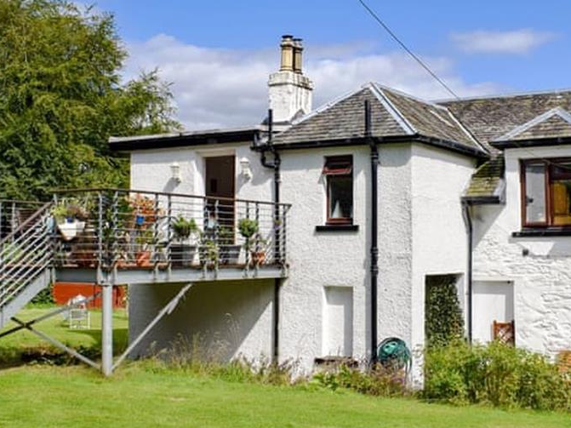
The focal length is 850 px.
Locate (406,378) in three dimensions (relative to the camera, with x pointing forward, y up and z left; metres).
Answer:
(15.93, -3.10, -2.28)

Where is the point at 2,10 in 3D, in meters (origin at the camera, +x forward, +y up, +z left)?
(41.80, 9.82, 13.65)

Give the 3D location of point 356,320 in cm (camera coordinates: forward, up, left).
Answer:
(1700, -213, -144)

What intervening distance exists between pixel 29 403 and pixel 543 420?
7641mm

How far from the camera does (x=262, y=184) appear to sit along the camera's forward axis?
18.7 meters

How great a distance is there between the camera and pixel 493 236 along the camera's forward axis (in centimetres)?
1790

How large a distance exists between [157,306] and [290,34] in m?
7.13

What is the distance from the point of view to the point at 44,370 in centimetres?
1606

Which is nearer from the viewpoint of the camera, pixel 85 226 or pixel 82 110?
pixel 85 226

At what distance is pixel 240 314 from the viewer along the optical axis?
18629 mm

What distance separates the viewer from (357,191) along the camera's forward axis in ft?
56.6

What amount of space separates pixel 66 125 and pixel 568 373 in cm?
3049

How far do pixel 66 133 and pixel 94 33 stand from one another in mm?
6661

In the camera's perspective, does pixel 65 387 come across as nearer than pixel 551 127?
Yes

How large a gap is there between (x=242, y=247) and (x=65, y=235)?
356 centimetres

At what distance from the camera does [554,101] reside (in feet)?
66.1

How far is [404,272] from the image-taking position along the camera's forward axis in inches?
650

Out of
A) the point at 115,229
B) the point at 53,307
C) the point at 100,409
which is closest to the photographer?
the point at 100,409

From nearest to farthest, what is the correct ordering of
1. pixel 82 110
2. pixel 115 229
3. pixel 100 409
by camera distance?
1. pixel 100 409
2. pixel 115 229
3. pixel 82 110

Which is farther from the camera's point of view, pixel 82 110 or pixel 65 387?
pixel 82 110

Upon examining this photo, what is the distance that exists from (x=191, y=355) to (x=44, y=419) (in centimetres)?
715

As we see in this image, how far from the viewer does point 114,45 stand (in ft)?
146

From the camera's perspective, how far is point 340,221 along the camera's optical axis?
17.5 m
